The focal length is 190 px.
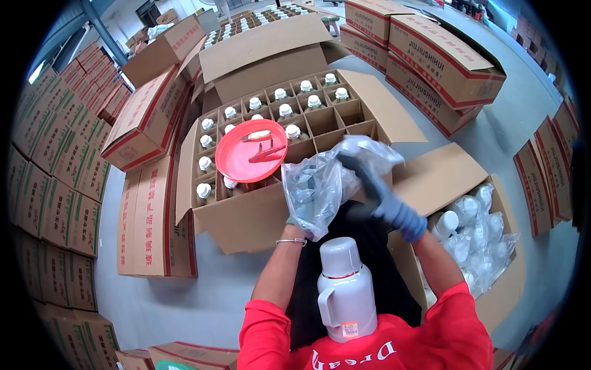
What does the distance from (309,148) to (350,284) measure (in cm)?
41.4

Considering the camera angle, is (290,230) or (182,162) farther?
(182,162)

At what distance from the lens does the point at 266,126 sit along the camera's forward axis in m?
0.618

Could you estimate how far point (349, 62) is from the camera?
1388 mm

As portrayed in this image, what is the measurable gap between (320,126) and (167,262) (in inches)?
35.84

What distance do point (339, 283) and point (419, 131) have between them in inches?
24.07

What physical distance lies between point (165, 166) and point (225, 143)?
0.597m

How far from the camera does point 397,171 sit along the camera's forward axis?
0.662 meters

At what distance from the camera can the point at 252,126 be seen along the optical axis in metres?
0.623

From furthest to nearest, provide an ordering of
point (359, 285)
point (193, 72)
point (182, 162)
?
point (193, 72) → point (182, 162) → point (359, 285)

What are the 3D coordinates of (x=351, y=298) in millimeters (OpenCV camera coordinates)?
(113, 233, 322)

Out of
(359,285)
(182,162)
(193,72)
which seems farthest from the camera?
(193,72)

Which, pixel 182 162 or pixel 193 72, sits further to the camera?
pixel 193 72

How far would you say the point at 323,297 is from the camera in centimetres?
30.3

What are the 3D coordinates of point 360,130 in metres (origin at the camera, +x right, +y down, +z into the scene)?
(0.215, -0.179, 0.592)

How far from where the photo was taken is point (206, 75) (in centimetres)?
76.9

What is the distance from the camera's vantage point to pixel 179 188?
2.470 feet

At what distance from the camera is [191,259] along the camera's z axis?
887 millimetres

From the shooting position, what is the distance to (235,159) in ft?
1.922

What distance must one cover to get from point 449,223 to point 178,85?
177.3 centimetres

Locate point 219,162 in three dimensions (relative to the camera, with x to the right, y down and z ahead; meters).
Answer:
(-0.242, -0.068, 0.556)

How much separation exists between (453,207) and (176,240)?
4.289 ft
